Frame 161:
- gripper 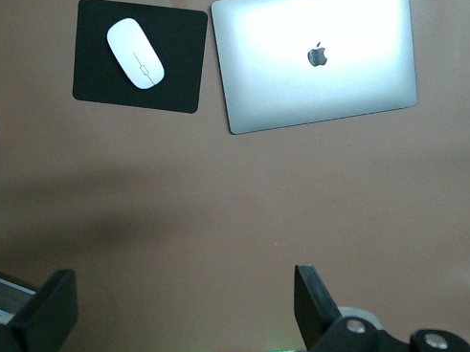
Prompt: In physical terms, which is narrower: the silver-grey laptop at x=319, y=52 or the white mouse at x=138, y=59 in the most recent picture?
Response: The white mouse.

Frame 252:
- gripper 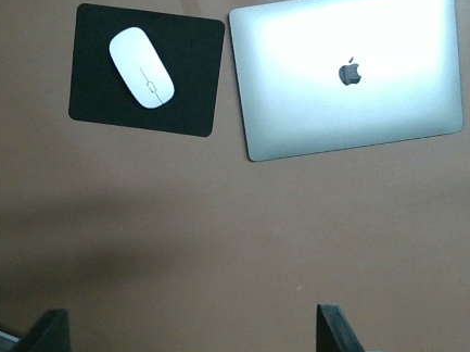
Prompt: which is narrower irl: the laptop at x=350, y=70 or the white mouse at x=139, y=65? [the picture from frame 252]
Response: The white mouse.

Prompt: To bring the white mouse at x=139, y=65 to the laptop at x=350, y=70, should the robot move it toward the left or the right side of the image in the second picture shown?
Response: Right.

